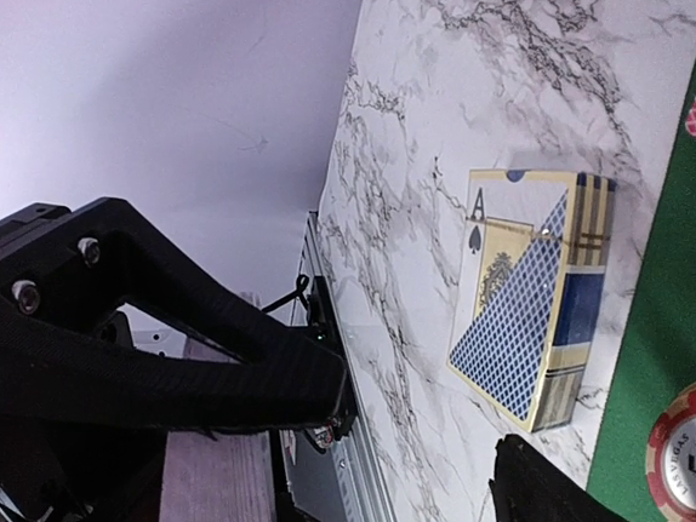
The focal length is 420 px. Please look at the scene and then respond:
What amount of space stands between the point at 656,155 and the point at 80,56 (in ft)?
1.78

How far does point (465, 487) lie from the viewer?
0.641 feet

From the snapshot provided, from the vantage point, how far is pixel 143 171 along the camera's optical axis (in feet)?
1.67

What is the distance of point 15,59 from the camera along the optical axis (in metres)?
0.36

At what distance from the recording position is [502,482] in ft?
0.30

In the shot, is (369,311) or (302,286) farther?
(302,286)

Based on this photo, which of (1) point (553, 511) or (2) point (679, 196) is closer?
(1) point (553, 511)

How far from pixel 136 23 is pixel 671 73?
1.622 ft

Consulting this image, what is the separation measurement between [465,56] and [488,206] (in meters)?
0.10

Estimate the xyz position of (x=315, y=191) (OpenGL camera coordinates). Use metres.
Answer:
(-0.046, 0.098, -0.588)

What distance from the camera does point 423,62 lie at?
10.13 inches

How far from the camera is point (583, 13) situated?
0.12m

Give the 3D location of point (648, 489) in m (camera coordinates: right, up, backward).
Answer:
(0.093, -0.071, -0.093)

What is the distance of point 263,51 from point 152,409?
471 millimetres

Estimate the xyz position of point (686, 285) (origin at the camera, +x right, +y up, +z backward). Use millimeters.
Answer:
(95, -7, -91)

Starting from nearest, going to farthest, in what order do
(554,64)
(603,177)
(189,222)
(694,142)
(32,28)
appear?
(694,142) → (603,177) → (554,64) → (32,28) → (189,222)

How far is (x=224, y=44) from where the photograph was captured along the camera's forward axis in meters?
0.42

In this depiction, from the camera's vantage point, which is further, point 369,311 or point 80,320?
point 369,311

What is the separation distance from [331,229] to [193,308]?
39.9 cm

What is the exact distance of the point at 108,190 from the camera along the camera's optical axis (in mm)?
514

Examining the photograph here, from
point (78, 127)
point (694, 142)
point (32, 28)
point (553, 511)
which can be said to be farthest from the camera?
point (78, 127)

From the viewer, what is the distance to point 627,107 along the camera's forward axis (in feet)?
0.36

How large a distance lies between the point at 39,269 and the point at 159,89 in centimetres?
46.0
